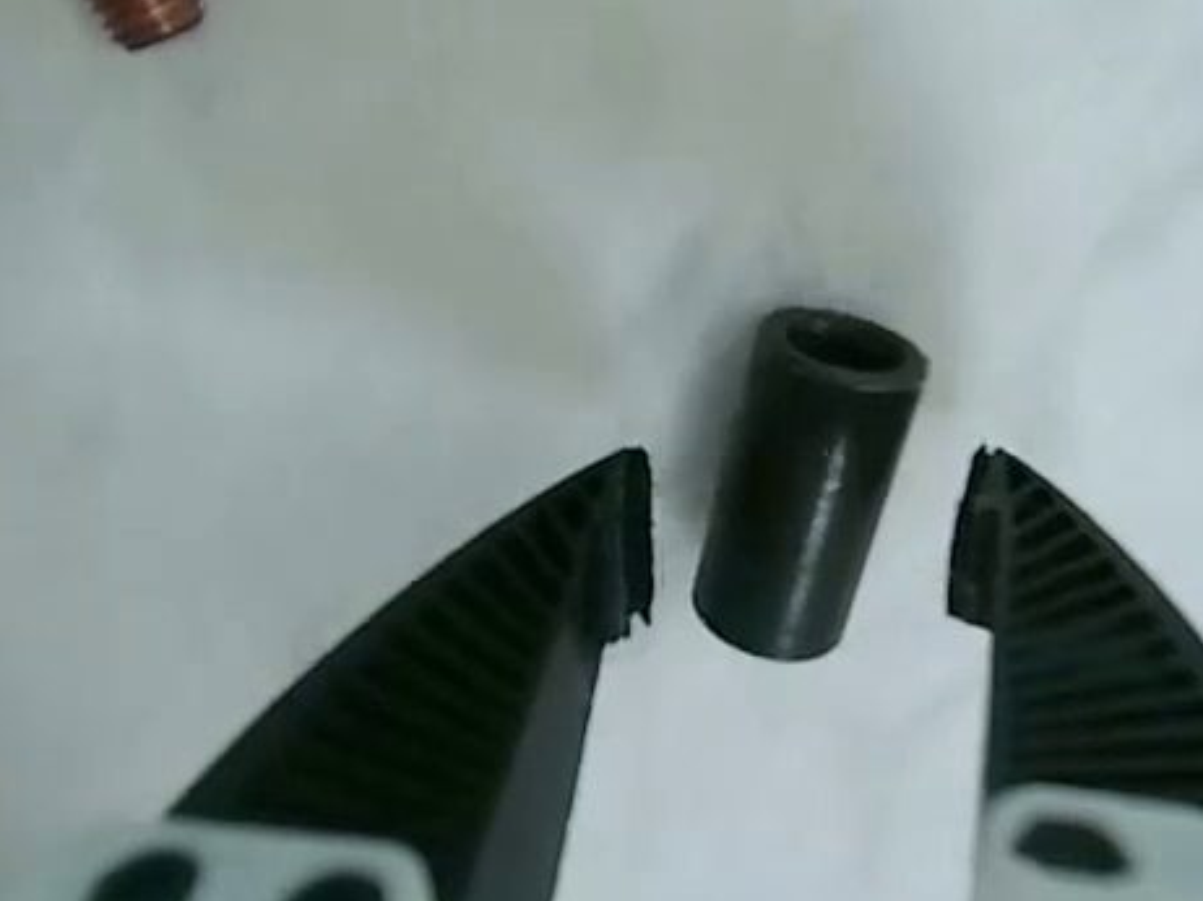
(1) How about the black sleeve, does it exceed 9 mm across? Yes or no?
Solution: yes
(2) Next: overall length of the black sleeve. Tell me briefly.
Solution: About 41 mm.
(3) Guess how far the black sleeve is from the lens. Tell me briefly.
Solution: I'd estimate 129 mm.
